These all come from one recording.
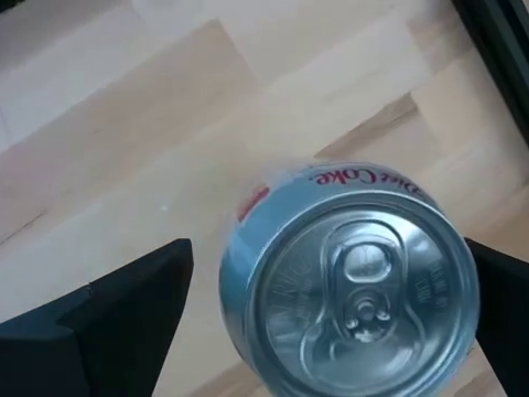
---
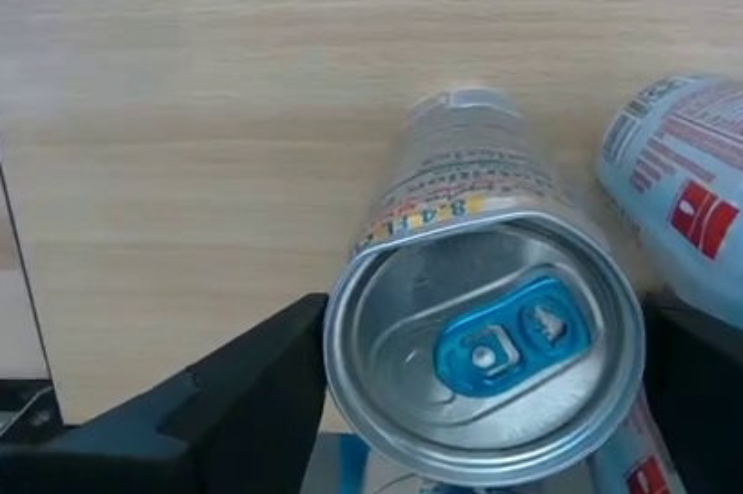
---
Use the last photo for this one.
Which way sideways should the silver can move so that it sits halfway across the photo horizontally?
Left
